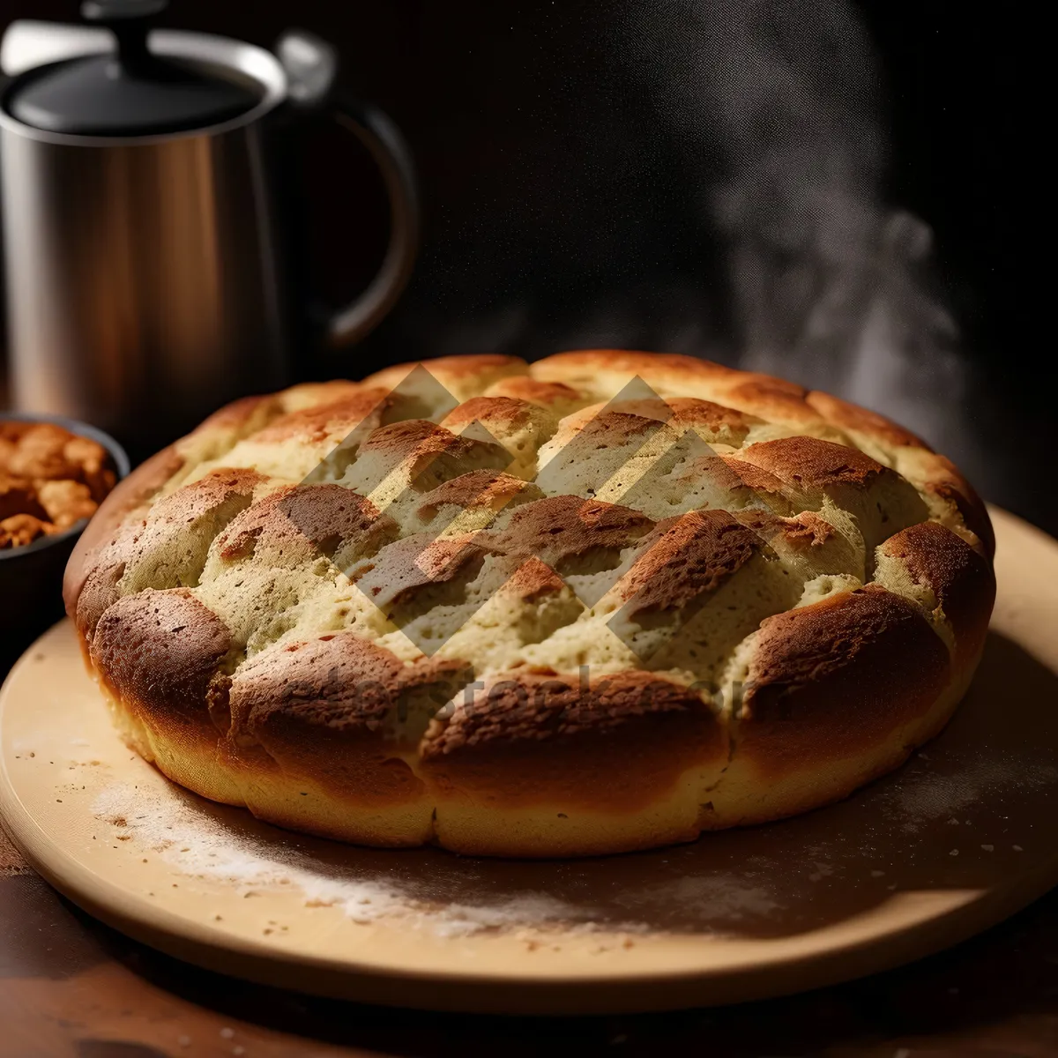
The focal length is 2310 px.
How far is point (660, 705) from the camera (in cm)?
56.3
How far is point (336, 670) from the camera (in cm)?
57.6
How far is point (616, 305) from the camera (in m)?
0.899
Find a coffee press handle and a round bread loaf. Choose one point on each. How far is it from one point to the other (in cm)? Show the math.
Coffee press handle: at (391, 163), depth: about 79.9 cm
Round bread loaf: at (535, 604), depth: about 58.9 cm
Difference across the image: about 15.4 cm
Depth difference = 79.9 - 58.9 = 21.0 cm
Total distance = sqrt(difference across the image^2 + depth difference^2) = sqrt(15.4^2 + 21.0^2) = 26.0 cm
